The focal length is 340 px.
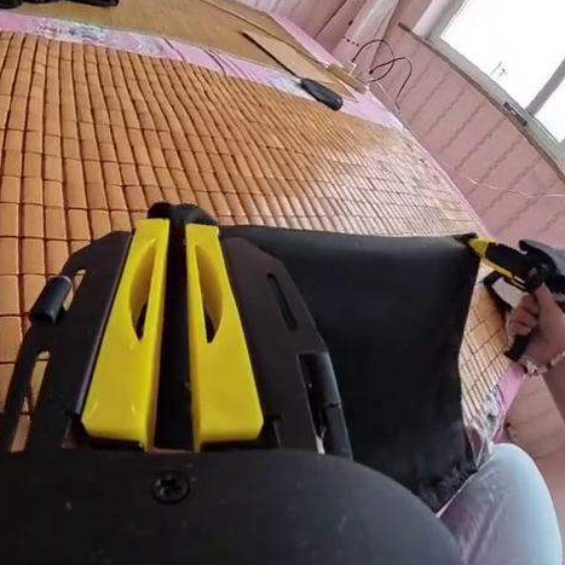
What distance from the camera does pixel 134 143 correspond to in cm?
43.1

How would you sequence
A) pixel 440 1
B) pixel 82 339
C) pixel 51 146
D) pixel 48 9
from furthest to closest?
pixel 440 1 → pixel 48 9 → pixel 51 146 → pixel 82 339

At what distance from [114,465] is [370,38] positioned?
249.5 cm

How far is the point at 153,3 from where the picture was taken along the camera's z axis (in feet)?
2.758

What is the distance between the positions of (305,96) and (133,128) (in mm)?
703

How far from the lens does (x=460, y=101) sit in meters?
1.721

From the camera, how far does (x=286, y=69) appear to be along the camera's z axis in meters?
1.035

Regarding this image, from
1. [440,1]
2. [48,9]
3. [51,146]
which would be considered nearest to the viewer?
[51,146]

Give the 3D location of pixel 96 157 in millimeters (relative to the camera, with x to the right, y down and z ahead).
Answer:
(-237, -159, 372)

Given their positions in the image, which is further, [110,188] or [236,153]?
[236,153]

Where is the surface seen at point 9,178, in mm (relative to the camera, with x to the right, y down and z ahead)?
(-295, -107, 277)

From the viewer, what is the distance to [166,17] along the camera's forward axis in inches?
31.97

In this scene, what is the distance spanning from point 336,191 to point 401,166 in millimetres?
507

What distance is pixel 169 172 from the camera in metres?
0.442

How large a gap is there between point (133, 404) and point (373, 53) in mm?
2523

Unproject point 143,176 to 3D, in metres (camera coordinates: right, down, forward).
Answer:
(-0.181, -0.140, 0.408)

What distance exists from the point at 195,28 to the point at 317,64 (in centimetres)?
66.6

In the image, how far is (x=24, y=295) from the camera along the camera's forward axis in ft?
0.797

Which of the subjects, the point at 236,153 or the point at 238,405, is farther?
the point at 236,153

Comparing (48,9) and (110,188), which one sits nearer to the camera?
(110,188)

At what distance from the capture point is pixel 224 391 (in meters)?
0.072

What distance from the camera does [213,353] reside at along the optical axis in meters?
0.078

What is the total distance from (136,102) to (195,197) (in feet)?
0.750
